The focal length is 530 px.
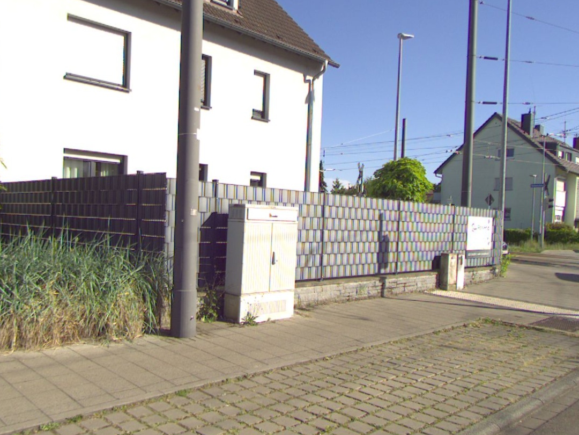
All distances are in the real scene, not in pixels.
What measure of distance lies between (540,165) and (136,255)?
172 ft

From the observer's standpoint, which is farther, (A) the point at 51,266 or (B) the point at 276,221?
(B) the point at 276,221

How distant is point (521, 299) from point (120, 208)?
8.03m

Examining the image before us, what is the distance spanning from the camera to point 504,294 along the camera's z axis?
11876 millimetres

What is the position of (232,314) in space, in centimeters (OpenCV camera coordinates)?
(-78, 127, 719)

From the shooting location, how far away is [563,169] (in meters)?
52.8

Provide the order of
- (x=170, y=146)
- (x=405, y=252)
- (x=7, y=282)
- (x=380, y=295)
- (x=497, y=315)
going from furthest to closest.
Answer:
(x=170, y=146) → (x=405, y=252) → (x=380, y=295) → (x=497, y=315) → (x=7, y=282)

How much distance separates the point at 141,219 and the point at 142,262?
2.90ft

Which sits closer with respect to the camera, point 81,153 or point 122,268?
point 122,268

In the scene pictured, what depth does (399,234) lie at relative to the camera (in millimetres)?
11153

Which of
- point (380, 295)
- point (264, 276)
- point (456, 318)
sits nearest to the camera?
point (264, 276)

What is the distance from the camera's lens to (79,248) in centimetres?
678

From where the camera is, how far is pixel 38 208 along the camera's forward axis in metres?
8.95

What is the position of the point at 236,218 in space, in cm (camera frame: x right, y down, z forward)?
(-72, 2, 718)

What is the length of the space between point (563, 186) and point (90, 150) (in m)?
49.8

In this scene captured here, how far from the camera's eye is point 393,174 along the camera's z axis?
1843cm

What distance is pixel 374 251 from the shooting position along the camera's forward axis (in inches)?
414

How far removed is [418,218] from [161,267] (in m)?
6.78

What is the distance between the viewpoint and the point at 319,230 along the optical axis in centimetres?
914

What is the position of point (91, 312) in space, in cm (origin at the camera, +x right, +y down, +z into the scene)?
(-215, 100, 551)

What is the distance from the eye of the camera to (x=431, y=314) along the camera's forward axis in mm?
8888

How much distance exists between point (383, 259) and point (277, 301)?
3.74m

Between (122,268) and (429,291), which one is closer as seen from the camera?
(122,268)
